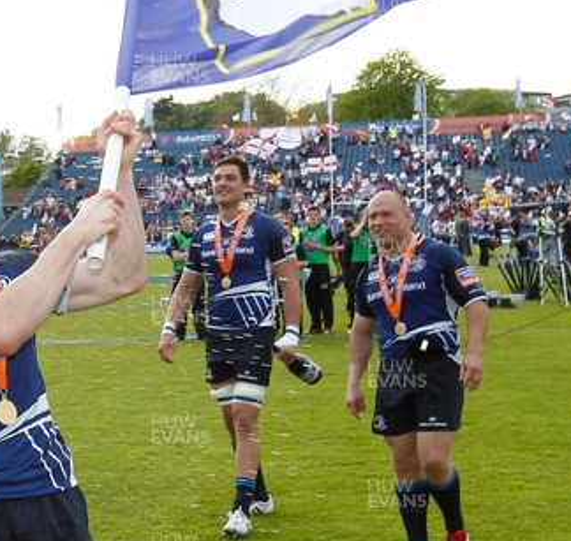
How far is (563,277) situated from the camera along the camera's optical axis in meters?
26.6

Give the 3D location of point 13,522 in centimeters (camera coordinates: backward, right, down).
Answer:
(-356, -83, 77)

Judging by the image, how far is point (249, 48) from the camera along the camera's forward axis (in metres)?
4.58

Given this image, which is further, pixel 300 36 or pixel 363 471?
pixel 363 471

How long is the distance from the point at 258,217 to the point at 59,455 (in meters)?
4.96

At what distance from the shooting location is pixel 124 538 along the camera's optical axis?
26.6 ft

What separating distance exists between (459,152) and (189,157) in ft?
54.3

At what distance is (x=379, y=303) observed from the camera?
24.0 ft

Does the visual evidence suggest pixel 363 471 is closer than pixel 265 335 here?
No

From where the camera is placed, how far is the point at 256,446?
27.4 ft

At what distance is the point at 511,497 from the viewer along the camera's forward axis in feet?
30.1

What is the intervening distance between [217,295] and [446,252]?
1992mm

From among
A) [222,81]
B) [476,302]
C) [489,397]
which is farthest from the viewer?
[489,397]

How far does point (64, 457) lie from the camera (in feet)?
12.4

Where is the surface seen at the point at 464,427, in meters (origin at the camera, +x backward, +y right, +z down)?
(-12.19, 1.81, 1.60)

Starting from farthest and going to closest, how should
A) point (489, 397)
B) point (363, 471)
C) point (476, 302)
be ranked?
1. point (489, 397)
2. point (363, 471)
3. point (476, 302)

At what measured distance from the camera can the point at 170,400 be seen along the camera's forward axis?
1435 cm

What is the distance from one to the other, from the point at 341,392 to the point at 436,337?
759cm

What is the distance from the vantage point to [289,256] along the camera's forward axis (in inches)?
339

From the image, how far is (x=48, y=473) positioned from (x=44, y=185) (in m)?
72.3

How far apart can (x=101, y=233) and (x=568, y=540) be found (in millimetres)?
5626

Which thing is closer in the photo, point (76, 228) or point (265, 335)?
point (76, 228)

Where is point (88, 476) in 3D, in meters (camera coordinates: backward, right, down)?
(-10.05, -1.69, 1.78)
